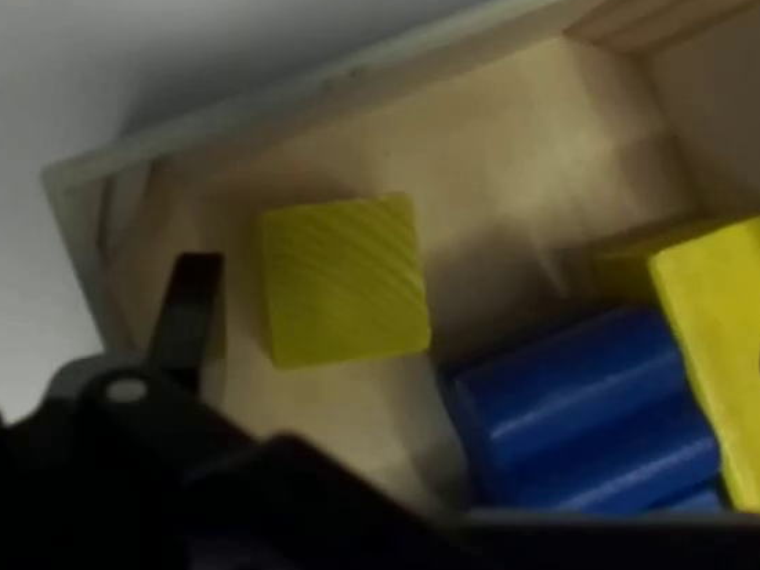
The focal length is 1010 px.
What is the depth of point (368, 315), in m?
0.192
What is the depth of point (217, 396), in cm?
14.4
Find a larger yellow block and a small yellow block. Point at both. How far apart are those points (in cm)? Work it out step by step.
Larger yellow block: pixel (697, 269), depth ≈ 19.6 cm
Small yellow block: pixel (346, 307), depth ≈ 19.2 cm
Difference across the image ≈ 6.8 cm
Depth difference = 19.6 - 19.2 = 0.4 cm
Total distance = sqrt(difference across the image^2 + depth difference^2) = sqrt(6.8^2 + 0.4^2) = 6.8 cm
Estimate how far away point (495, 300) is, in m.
0.222
